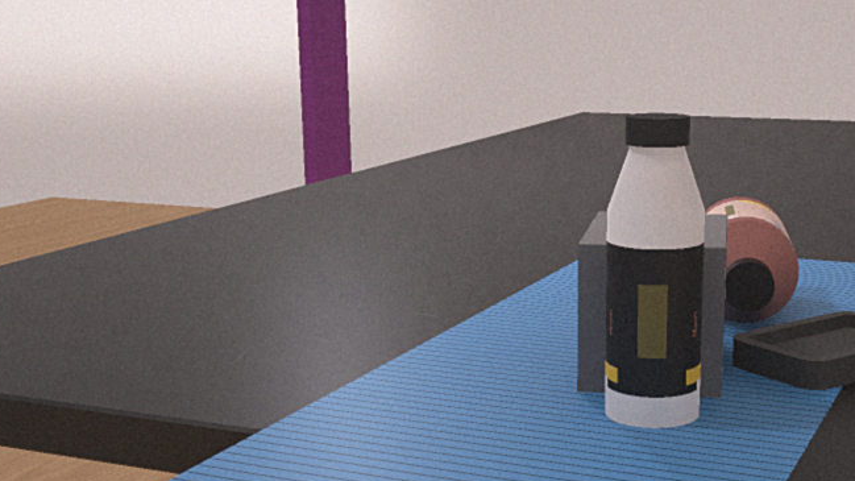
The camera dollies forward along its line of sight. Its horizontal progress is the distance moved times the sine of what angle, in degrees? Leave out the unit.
79

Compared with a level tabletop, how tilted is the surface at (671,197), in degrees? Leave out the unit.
71

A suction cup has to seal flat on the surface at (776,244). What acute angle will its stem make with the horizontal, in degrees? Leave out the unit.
37

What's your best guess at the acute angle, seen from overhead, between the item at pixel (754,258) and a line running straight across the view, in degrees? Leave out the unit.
79

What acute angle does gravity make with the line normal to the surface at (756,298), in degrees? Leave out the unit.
90

